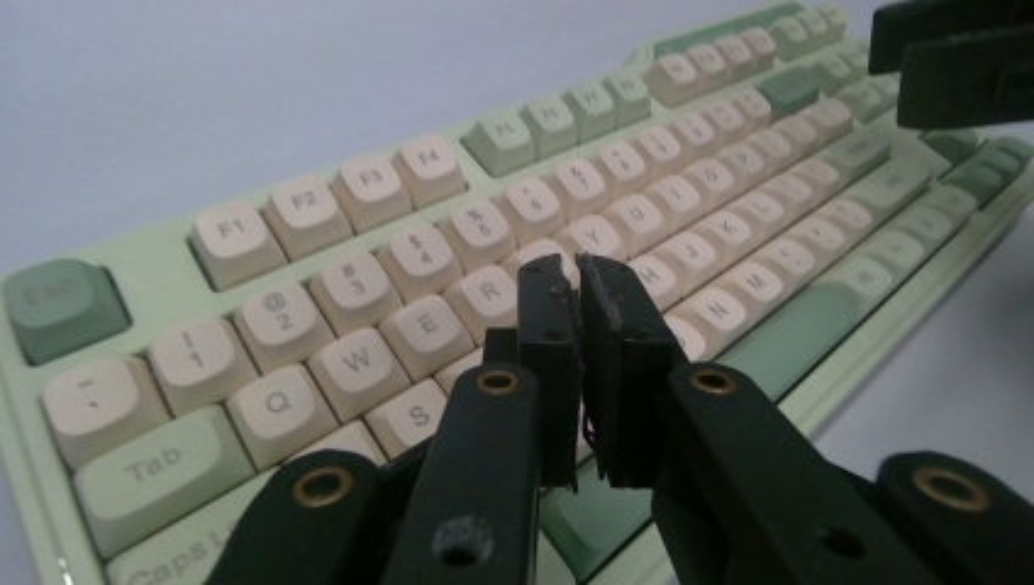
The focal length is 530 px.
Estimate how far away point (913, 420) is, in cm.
17.2
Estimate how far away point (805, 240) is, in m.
0.172
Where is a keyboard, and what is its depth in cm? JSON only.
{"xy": [235, 340], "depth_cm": 11.7}
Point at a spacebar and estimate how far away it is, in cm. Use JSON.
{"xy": [784, 347], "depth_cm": 14.7}
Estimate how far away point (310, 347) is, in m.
0.122
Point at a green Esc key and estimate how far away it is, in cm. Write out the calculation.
Location: (67, 310)
Edge pixels: (47, 265), (82, 348)
Size in pixels = √((82 − 47)² + (348 − 265)²) = 90 px
True size ≈ 1.9 cm
Depth = focal length × true size ÷ size in pixels = 530 × 1.9 ÷ 90 = 11.2 cm
